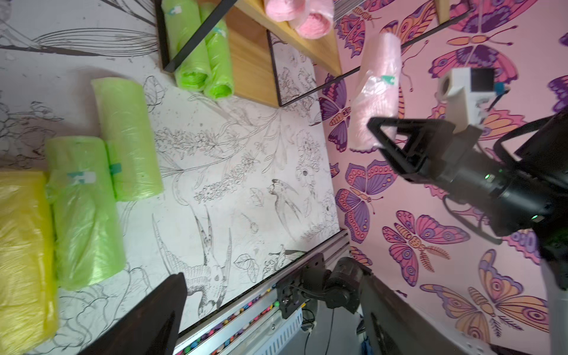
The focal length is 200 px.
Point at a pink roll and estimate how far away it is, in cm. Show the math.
Pixel: (375, 102)
Edge pixels: (356, 90), (398, 95)
Apparent size = sqrt((398 - 356)^2 + (95 - 90)^2) = 42 px
Actual size ≈ 5.6 cm
Distance from the camera = focal length * actual size / apparent size = 200 * 5.6 / 42 = 26.7 cm
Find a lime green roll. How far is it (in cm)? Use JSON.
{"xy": [192, 74], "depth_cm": 31.3}
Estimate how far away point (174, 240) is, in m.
0.289
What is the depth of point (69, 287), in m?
0.175
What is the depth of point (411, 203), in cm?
60.3
